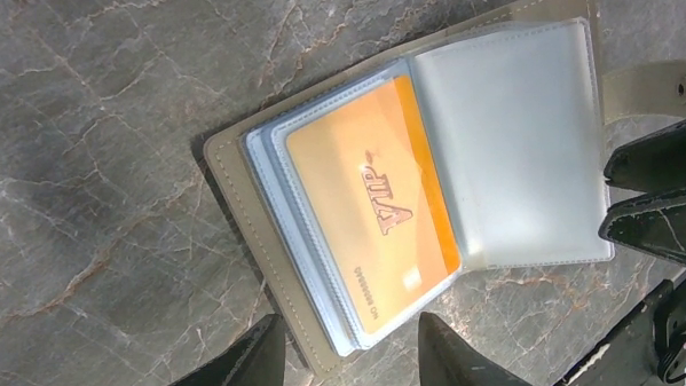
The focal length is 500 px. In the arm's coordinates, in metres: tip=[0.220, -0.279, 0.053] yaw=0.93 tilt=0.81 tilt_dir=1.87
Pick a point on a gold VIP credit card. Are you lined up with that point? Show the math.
Gold VIP credit card: at (360, 152)
Where the gripper would land if lowered straight down: (295, 291)
Offset right in the image ≈ 0.022 m
Offset up in the image ≈ 0.049 m
Image right, in the arm's axes = (cos(yaw), sin(yaw)) = (cos(0.93), sin(0.93)) = (0.598, 0.802)
Image up, in the arm's axes = (-sin(yaw), cos(yaw)) = (-0.802, 0.598)
Move = offset right × image right + offset up × image up = 0.022 × (0.598, 0.802) + 0.049 × (-0.802, 0.598) = (-0.026, 0.047) m
Target = tip + move = (0.220, -0.279) + (-0.026, 0.047) = (0.194, -0.232) m
Length of the move = √((-0.026)² + 0.047²) = 0.054 m
Lined up (within 0.02 m)? 0.054 ≥ 0.02, so no
